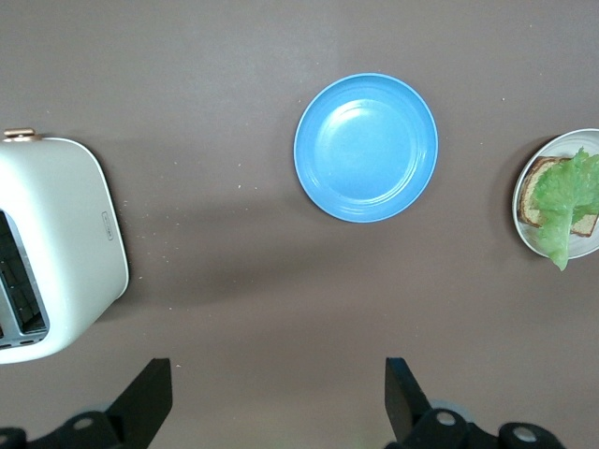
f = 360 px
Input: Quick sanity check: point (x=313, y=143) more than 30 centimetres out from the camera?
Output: yes
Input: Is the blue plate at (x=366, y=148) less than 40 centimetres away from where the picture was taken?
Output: no
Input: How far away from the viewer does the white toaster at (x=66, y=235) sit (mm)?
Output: 373 millimetres
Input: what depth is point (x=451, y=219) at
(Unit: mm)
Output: 550 millimetres
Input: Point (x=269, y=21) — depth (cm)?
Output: 46 centimetres
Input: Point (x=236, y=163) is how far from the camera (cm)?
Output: 50 centimetres
